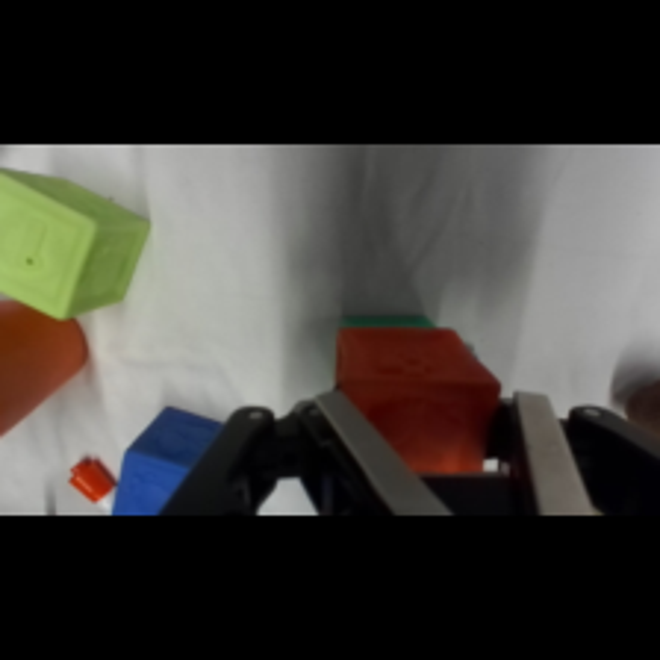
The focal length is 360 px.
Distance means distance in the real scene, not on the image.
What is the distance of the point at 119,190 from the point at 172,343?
0.094 metres

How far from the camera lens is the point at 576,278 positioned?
0.215 metres

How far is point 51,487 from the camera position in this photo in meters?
0.259

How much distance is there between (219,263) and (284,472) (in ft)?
0.478

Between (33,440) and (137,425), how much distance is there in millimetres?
76

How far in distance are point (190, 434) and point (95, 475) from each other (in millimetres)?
87

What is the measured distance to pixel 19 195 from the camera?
0.162m

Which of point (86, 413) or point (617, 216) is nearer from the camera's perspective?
point (617, 216)

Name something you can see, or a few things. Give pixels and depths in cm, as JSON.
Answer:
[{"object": "red cube", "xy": [413, 387], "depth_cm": 12.1}, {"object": "yellow-green block", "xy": [66, 243], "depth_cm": 16.7}, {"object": "green cube", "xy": [387, 316], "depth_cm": 22.2}]

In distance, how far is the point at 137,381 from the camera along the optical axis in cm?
23.6

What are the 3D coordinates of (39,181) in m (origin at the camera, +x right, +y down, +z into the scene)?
(-0.143, -0.076, 0.175)

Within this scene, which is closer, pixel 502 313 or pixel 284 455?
pixel 284 455

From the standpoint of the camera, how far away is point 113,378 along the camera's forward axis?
0.773 ft

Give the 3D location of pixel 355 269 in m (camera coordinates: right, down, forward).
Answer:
(0.014, -0.039, 0.215)

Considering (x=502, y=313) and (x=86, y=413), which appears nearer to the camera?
(x=502, y=313)

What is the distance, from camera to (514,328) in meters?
0.223

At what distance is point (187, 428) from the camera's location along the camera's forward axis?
22.6cm

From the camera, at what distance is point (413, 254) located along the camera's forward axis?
8.37 inches
